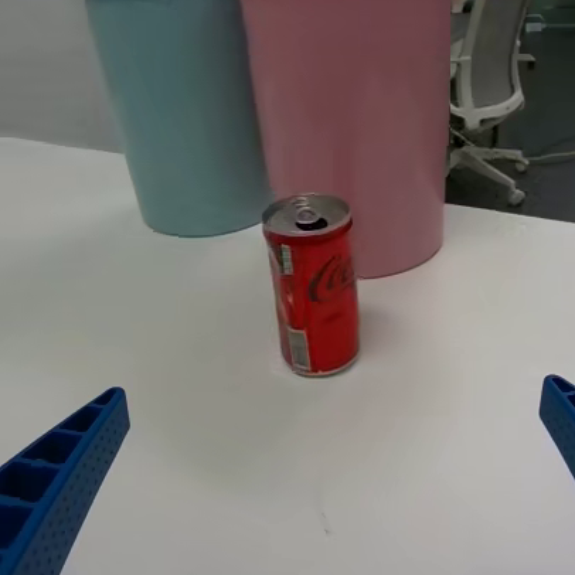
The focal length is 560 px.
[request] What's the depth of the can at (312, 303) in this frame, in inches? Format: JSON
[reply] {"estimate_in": 13}
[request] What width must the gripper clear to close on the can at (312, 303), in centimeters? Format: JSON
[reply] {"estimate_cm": 5}
